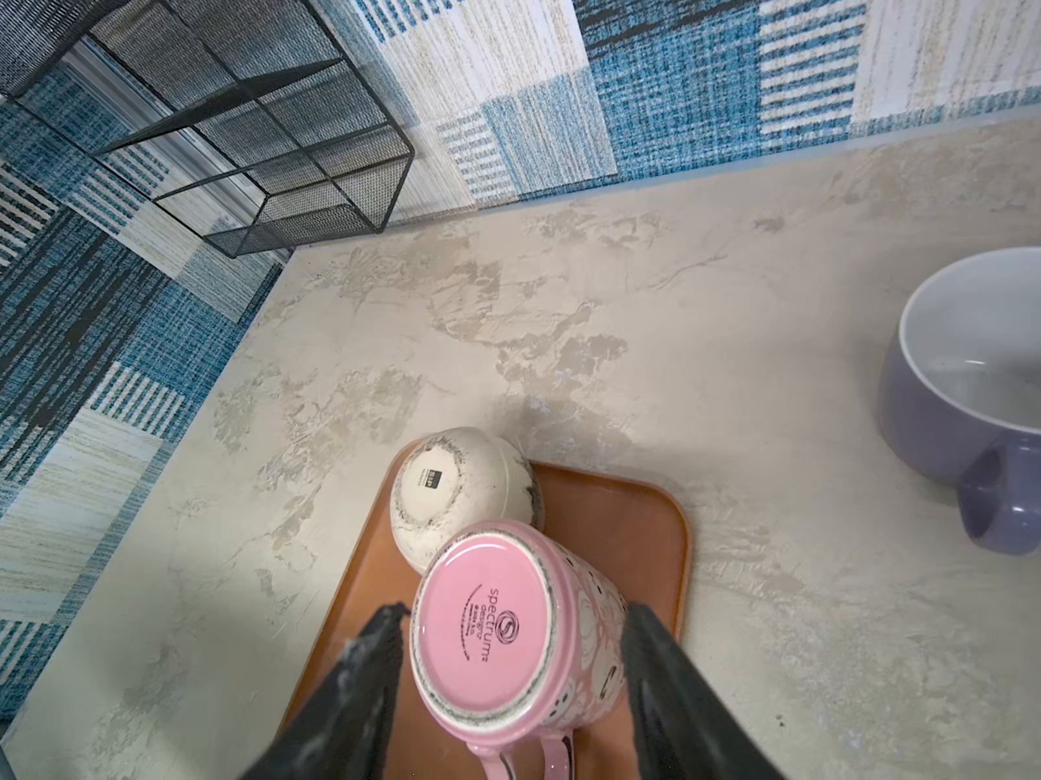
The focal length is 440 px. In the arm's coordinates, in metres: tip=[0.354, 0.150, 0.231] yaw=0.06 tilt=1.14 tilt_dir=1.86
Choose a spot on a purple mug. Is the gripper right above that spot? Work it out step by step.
Purple mug: at (1010, 377)
Spot straight below the gripper: (673, 686)
Gap right in the picture: about 0.212 m
Gap up in the picture: about 0.130 m
Picture right, in the arm's axes = (cos(yaw), sin(yaw)) = (cos(0.06), sin(0.06)) = (0.998, 0.060)
Picture up, in the arm's axes = (-sin(yaw), cos(yaw)) = (-0.060, 0.998)
Move = gap right * picture right + gap up * picture up = 0.212 * (0.998, 0.060) + 0.130 * (-0.060, 0.998) = (0.204, 0.142) m
Target = tip + move = (0.354, 0.150) + (0.204, 0.142) = (0.558, 0.292) m
Distance to move = sqrt(0.204^2 + 0.142^2) = 0.249 m
Lined up (within 0.02 m)? 0.249 >= 0.02, so no
